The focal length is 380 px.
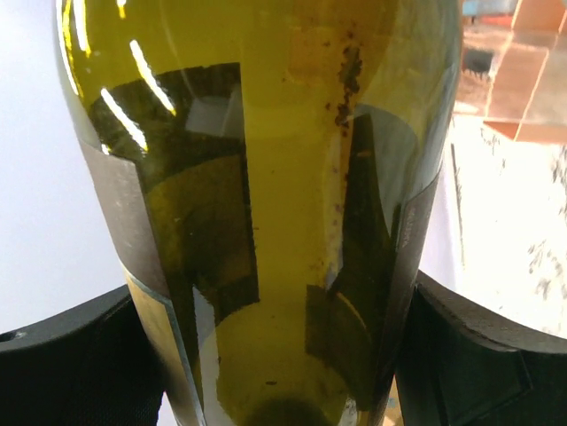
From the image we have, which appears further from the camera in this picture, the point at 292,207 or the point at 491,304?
the point at 491,304

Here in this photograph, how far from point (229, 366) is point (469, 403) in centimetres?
4.9

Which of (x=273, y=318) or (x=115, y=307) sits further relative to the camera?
(x=115, y=307)

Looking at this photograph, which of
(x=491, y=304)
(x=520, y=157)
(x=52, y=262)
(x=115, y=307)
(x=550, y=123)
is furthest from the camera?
(x=52, y=262)

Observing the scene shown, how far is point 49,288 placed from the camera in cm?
55.2

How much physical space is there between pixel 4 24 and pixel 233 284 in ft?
2.388

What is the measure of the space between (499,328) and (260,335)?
0.163 ft

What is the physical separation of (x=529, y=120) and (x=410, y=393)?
326 millimetres

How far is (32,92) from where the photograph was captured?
587 millimetres

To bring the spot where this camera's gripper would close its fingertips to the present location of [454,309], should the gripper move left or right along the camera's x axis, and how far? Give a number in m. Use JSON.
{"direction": "right", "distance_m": 0.041}

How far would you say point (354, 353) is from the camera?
0.079 metres

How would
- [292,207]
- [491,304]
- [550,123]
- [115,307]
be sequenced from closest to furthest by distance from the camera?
[292,207]
[115,307]
[550,123]
[491,304]

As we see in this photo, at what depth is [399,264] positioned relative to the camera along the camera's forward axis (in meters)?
0.075

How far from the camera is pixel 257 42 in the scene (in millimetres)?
53

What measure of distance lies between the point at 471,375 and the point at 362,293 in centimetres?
2.7

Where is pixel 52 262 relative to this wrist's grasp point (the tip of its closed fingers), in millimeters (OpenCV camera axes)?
(-330, 50, 412)

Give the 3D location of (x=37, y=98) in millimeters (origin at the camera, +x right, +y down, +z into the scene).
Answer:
(-366, -169, 588)

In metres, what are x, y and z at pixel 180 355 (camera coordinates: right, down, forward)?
(-0.021, 0.029, 0.080)

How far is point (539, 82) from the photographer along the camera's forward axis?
0.322 m

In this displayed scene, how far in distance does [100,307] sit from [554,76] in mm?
386

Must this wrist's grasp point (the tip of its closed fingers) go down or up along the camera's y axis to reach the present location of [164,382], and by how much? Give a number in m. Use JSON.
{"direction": "down", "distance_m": 0.021}

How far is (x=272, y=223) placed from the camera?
63 mm

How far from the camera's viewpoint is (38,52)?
0.598m

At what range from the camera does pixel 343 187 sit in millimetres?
62

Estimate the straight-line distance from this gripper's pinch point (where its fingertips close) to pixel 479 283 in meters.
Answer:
0.497

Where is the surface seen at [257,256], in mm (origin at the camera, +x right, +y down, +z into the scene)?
(-4, 7, 65)

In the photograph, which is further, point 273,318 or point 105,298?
point 105,298
